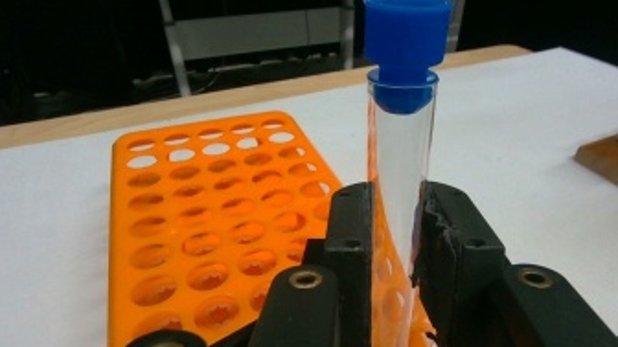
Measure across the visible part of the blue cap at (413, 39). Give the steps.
True size ≈ 1.3 cm
Edge pixels: (365, 39), (446, 39)
Size in pixels = 446 − 365 = 81 px
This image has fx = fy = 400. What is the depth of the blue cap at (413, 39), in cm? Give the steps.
Depth = focal length × true size ÷ size in pixels = 400 × 1.3 ÷ 81 = 6.4 cm
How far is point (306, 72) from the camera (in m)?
2.150
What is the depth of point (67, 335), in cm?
20.8
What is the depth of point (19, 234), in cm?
26.3
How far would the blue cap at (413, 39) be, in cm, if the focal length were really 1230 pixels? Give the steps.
Depth = focal length × true size ÷ size in pixels = 1230 × 1.3 ÷ 81 = 19.7 cm
